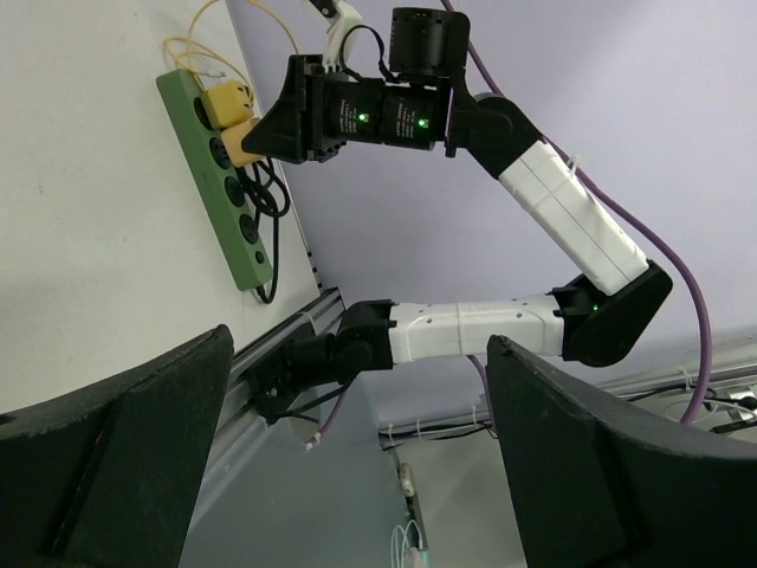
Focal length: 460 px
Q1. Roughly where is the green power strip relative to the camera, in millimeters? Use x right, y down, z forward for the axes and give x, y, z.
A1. (-176, -117, 507)

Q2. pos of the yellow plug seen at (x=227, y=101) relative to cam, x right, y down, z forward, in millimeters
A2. (-161, -201, 496)

